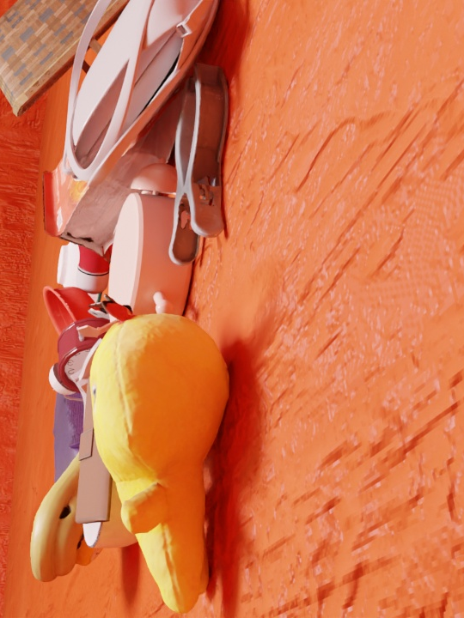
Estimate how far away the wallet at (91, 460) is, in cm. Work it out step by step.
Edge pixels: (88, 380), (82, 523)
Actual span ≈ 11.2 cm
Span in pixels = √((88 − 82)² + (523 − 380)²) = 143 px
Focal length ≈ 790 px
Depth = focal length × actual span / span in pixels = 790 × 11.2 / 143 = 61.9 cm
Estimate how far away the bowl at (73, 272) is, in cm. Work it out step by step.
Edge pixels: (65, 244), (93, 299)
Actual span ≈ 9.5 cm
Span in pixels = √((93 − 65)² + (299 − 244)²) = 62 px
Depth = focal length × actual span / span in pixels = 790 × 9.5 / 62 = 121.0 cm
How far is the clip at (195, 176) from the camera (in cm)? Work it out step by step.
Edge pixels: (203, 63), (192, 262)
Actual span ≈ 15.7 cm
Span in pixels = √((203 − 192)² + (262 − 63)²) = 199 px
Depth = focal length × actual span / span in pixels = 790 × 15.7 / 199 = 62.3 cm
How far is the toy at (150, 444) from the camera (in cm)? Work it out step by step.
Edge pixels: (170, 313), (170, 609)
Actual span ≈ 19.8 cm
Span in pixels = 609 − 313 = 296 px
Depth = focal length × actual span / span in pixels = 790 × 19.8 / 296 = 52.8 cm
